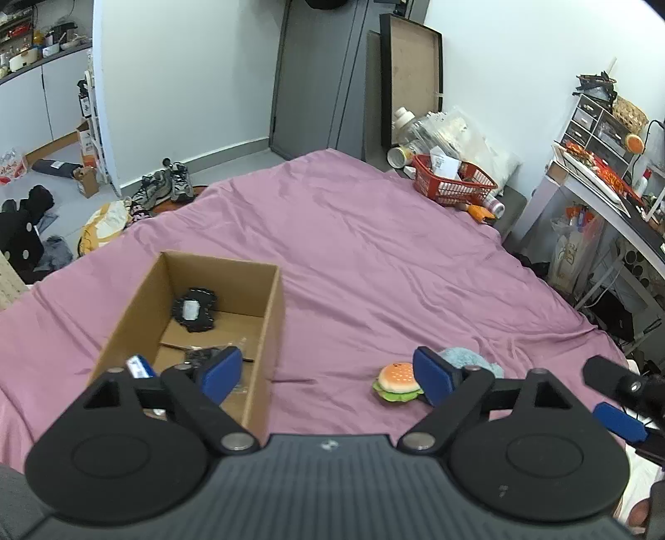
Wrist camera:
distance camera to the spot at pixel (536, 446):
0.049 meters
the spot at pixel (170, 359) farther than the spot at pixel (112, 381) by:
0.256 meters
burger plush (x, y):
(397, 381)
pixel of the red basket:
(453, 183)
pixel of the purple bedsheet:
(374, 258)
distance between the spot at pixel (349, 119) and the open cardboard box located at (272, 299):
1.225 meters
